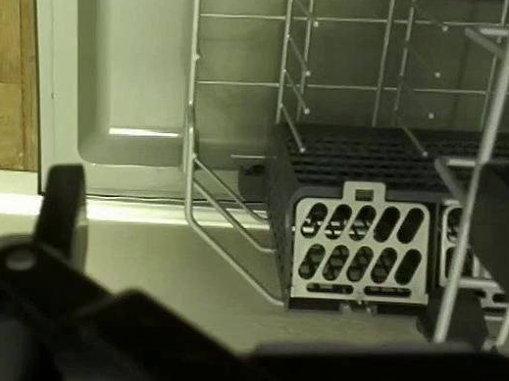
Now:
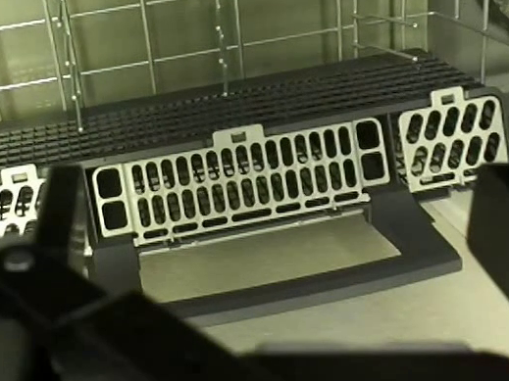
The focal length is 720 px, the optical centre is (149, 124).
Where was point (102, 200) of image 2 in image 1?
[447, 242]
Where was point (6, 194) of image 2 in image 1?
[343, 210]
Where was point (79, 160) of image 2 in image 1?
[436, 190]
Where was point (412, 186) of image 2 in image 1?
out of view
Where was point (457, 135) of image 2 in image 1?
out of view
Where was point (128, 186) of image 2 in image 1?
hidden
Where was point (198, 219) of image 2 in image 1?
out of view
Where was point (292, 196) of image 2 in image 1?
out of view
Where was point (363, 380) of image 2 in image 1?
on the gripper
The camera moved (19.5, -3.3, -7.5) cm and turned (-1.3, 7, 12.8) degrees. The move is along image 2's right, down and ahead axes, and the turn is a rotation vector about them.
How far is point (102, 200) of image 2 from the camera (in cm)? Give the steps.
Match in image 1: (447, 242)
Lens distortion: small
With the camera's turn undone = (447, 242) rotated by (1.3, -7, -12.8) degrees = (364, 164)
Parallax in x = 364 − 102 = 262 px
Pixels from centre = 364 − 149 = 215 px
Depth = (focal length × move right − pixels from centre × move ahead) ÷ parallax = (720 × 19.5 − 215 × (-7.5)) ÷ 262 = (14040 − (-1612.5)) ÷ 262 = 15652.5 ÷ 262 = 59.7 cm
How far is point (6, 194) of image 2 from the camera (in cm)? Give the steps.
Match in image 1: (343, 210)
Lens distortion: small
With the camera's turn undone = (343, 210) rotated by (1.3, -7, -12.8) degrees = (264, 157)
Parallax in x = 264 − 6 = 258 px
Pixels from centre = 264 − 149 = 115 px
Depth = (focal length × move right − pixels from centre × move ahead) ÷ parallax = (720 × 19.5 − 115 × (-7.5)) ÷ 258 = (14040 − (-862.5)) ÷ 258 = 14902.5 ÷ 258 = 57.8 cm
